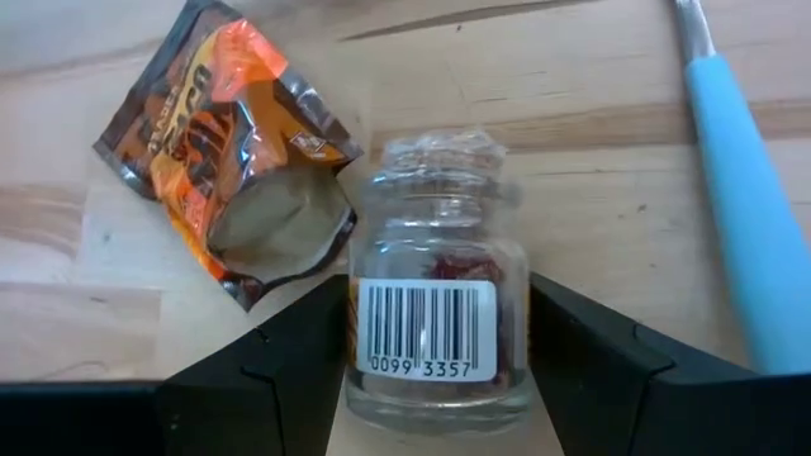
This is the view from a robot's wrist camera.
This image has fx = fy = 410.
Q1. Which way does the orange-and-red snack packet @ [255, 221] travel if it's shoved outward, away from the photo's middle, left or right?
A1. left

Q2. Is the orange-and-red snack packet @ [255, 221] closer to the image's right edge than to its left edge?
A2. no

